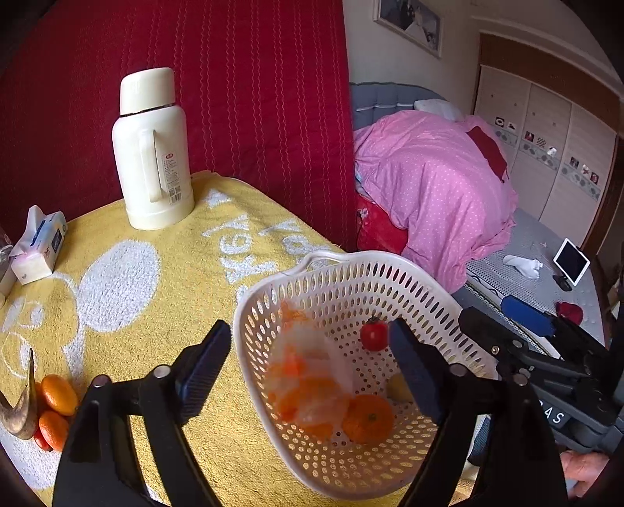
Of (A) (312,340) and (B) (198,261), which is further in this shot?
(B) (198,261)

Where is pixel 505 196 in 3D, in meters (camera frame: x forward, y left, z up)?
(1.012, -1.134, 0.354)

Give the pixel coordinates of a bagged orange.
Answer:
(312, 377)

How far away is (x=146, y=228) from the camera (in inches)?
12.30

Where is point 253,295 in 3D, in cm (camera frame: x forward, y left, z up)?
(16.1, 3.8, -2.6)

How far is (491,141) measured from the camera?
4.329ft

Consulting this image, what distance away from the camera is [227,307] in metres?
0.231

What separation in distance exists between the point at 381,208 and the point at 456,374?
1.181 m

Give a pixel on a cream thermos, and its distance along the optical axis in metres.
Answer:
(152, 148), 0.224 metres

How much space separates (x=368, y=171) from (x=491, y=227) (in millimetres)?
699

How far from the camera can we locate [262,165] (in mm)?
874

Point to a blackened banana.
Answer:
[20, 412]

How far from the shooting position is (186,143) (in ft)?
1.009

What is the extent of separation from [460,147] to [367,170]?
0.528 metres

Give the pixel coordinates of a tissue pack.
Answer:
(39,241)

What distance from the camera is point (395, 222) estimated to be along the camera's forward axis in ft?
3.543

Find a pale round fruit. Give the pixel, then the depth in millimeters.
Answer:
[397,387], 168 millimeters

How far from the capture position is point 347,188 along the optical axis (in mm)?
1151

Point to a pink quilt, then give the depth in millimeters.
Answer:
[428,176], 880 millimeters

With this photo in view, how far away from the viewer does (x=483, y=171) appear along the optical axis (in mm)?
900

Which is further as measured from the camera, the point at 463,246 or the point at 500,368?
the point at 463,246

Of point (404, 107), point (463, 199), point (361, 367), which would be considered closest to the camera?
point (361, 367)

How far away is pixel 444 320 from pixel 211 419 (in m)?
0.207
